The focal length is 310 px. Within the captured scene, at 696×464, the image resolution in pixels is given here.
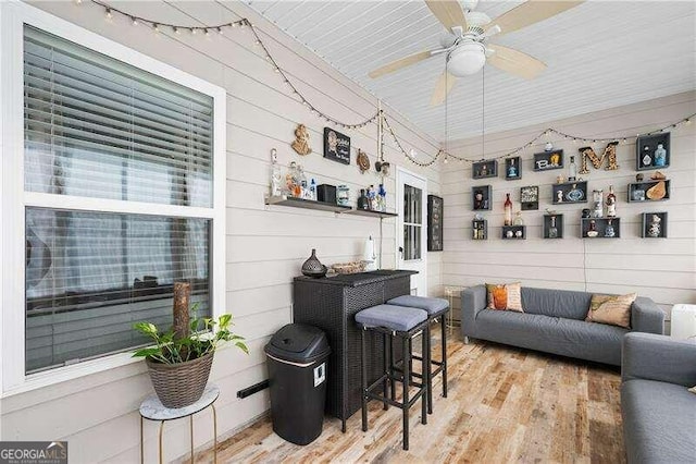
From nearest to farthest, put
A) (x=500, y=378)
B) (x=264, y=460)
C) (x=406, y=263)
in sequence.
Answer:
(x=264, y=460) < (x=500, y=378) < (x=406, y=263)

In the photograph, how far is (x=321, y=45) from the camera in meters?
2.57

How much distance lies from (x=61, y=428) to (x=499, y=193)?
15.9ft

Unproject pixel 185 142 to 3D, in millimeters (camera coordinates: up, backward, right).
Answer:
(535, -1846, -970)

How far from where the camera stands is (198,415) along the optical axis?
6.12 ft

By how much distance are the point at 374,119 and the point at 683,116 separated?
11.0ft

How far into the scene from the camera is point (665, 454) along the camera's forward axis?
48.2 inches

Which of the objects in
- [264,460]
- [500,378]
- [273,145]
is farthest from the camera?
[500,378]

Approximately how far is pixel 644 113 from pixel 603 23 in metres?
1.99

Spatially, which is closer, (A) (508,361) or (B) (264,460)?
(B) (264,460)

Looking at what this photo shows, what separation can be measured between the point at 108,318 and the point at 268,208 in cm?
112

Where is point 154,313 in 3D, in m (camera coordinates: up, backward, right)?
(-0.45, -1.71, -1.07)

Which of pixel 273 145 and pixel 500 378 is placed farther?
pixel 500 378

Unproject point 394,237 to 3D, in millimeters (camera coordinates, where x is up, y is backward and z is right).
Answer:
(-73, -3771, 564)

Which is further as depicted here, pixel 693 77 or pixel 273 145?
pixel 693 77

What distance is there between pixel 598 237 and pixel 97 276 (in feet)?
15.9

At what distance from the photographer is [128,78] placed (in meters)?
1.61

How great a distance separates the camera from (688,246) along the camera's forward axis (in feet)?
10.9

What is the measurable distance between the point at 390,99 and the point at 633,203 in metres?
3.05

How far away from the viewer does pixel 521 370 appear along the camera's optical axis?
3.11 m

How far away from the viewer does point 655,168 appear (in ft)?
11.3

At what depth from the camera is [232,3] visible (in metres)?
2.04

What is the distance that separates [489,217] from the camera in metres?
4.53
